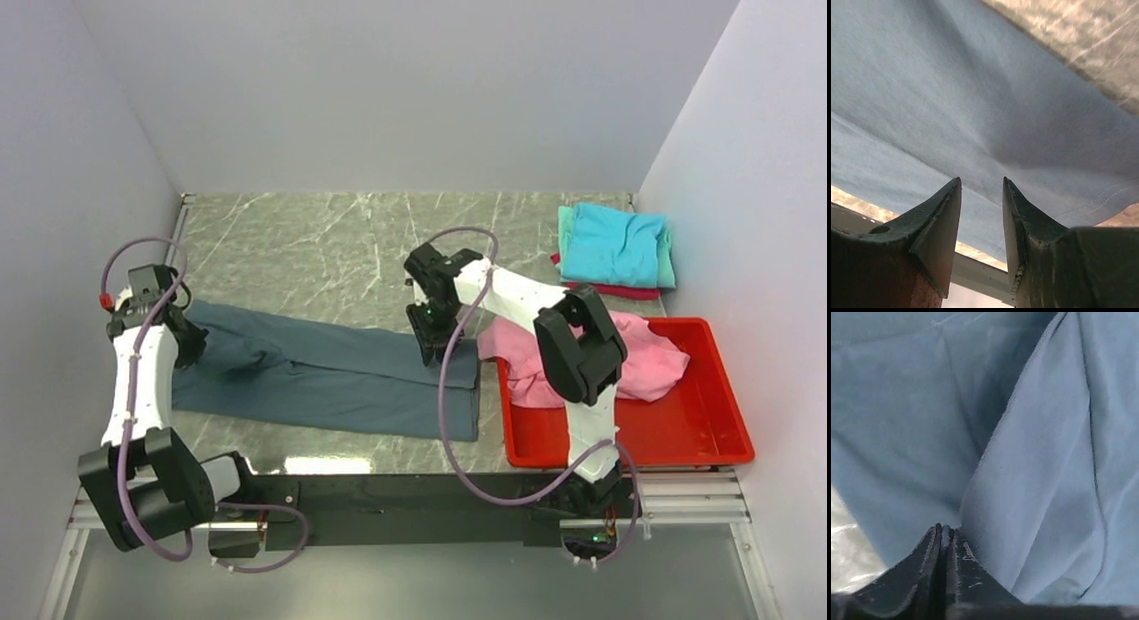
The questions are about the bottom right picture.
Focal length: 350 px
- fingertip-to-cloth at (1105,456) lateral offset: Right 0.094 m.
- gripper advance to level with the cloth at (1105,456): 0.075 m.
